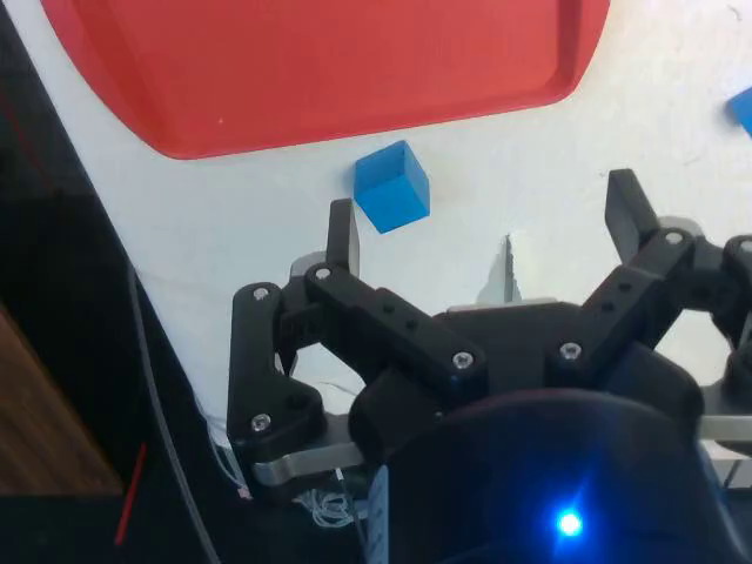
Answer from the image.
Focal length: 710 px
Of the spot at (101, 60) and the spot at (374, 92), the spot at (374, 92) is lower.
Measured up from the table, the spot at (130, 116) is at 29 millimetres.
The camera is 516 millimetres above the table.
